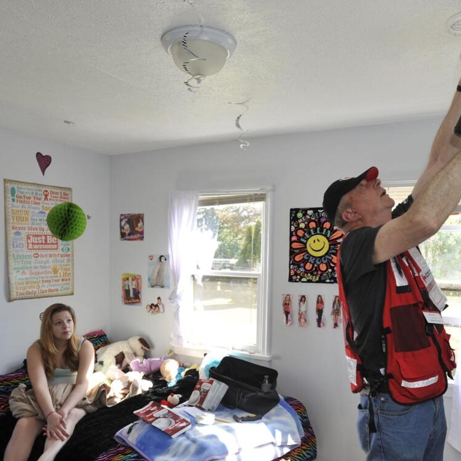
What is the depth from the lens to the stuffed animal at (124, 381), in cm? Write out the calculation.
Edge pixels: (106, 383), (152, 383)
Actual size parallel to the image plane ≈ 33.1 cm
Size in pixels = 152 - 106 = 46 px
Focal length ≈ 430 px
Depth = focal length × actual size / size in pixels = 430 × 33.1 / 46 = 309.4 cm
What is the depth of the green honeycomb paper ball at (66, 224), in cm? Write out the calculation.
Edge pixels: (46, 221), (87, 221)
Actual size parallel to the image plane ≈ 26.2 cm
Size in pixels = 87 - 46 = 41 px
Depth = focal length × actual size / size in pixels = 430 × 26.2 / 41 = 274.8 cm
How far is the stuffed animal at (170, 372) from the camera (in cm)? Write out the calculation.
Edge pixels: (169, 358), (169, 382)
Actual size parallel to the image plane ≈ 19.4 cm
Size in pixels = 382 - 358 = 24 px
Depth = focal length × actual size / size in pixels = 430 × 19.4 / 24 = 347.6 cm
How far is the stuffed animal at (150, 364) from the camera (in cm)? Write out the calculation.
Edge pixels: (130, 370), (178, 363)
Actual size parallel to the image plane ≈ 40.3 cm
Size in pixels = √((178 - 130)² + (370 - 363)²) = 49 px
Depth = focal length × actual size / size in pixels = 430 × 40.3 / 49 = 353.7 cm
